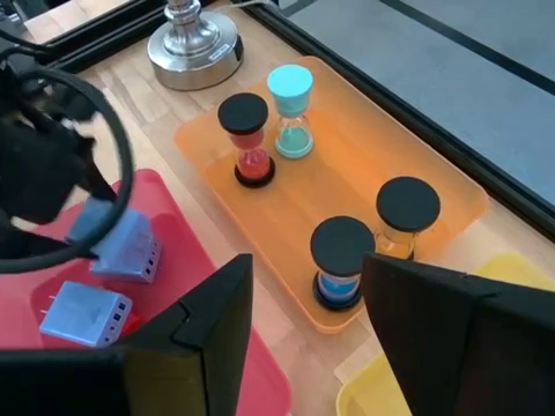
Input: Quick one: the orange tray @ (x=452, y=186) nearer the lens than the spot at pixel (x=275, y=373)?
Output: No.
Input: Next: the spot at pixel (x=458, y=104) or the spot at pixel (x=367, y=37), which is closer to the camera?
Output: spot at pixel (x=458, y=104)
Input: Tell me how far it is between the orange tray @ (x=452, y=186) and the spot at pixel (x=275, y=373). [feet] Number only.
Output: 0.9
Input: From this vantage point, how far off is the spot at pixel (x=324, y=168), in feet? Number only.
Output: 1.4
